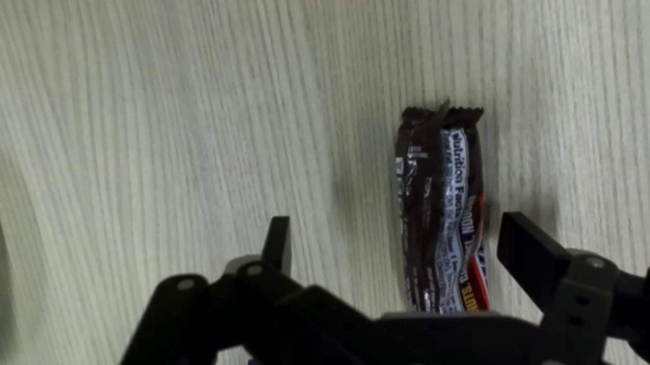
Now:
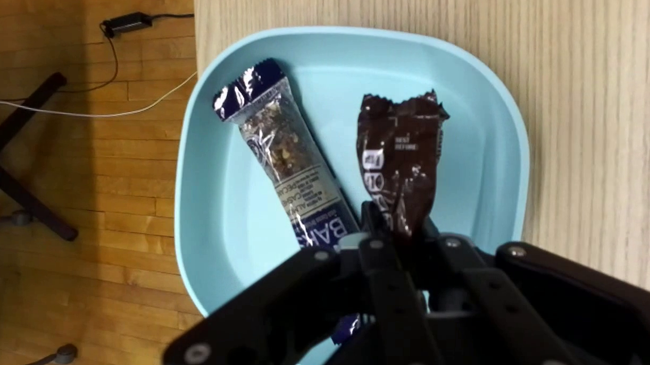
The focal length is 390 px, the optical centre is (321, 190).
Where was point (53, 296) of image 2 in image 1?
out of view
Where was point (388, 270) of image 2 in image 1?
on the gripper
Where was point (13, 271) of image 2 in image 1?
out of view
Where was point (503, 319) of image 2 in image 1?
on the gripper
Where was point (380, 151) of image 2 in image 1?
moved
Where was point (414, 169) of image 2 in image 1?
moved
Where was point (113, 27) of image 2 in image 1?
out of view
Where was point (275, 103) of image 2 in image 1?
out of view
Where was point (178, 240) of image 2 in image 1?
out of view
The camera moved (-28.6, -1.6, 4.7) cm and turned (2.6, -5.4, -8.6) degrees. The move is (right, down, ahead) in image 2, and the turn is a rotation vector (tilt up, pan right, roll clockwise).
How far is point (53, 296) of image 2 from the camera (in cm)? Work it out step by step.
Same point in image 1: out of view, so can't triangulate
Estimated depth: about 146.9 cm
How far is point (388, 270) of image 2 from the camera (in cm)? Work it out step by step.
Same point in image 1: it moves with the camera, so can't triangulate
Estimated depth: about 10.6 cm
